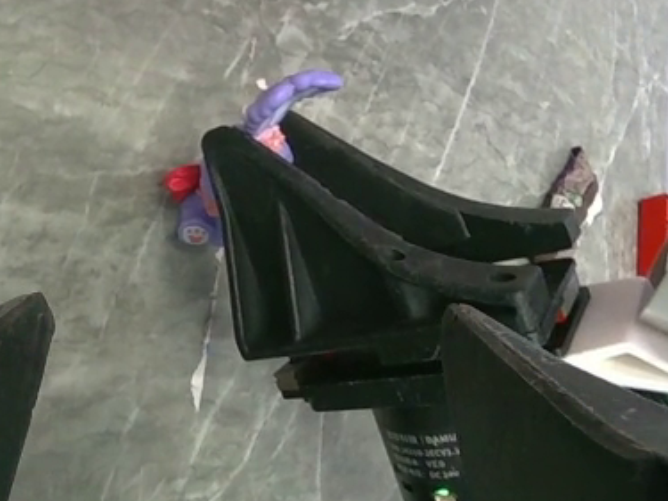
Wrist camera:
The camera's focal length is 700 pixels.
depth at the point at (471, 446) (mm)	131
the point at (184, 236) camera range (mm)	284
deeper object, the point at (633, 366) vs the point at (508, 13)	point at (508, 13)
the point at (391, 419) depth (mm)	235
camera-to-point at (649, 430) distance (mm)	85
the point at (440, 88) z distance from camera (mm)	444
